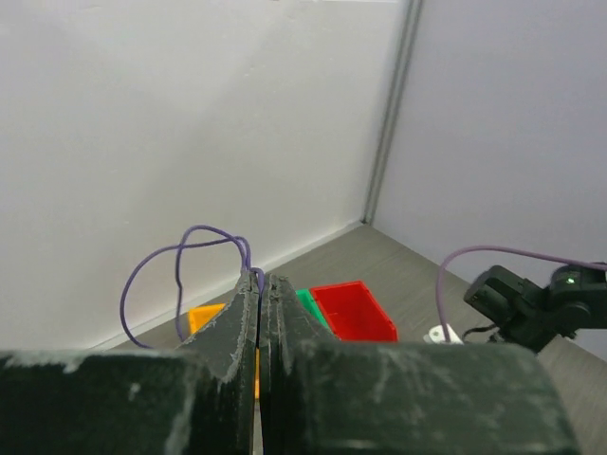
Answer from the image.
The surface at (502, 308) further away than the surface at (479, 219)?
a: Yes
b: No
b
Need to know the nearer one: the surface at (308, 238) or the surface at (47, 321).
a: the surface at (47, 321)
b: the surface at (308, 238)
a
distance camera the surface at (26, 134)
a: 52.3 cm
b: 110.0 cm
a
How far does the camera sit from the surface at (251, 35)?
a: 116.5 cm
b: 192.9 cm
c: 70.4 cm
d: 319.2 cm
c
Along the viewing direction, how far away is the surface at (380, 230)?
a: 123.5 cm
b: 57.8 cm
a
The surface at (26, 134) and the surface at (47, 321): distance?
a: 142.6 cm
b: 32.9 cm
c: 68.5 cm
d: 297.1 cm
b
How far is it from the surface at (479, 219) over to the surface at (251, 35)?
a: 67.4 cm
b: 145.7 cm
a
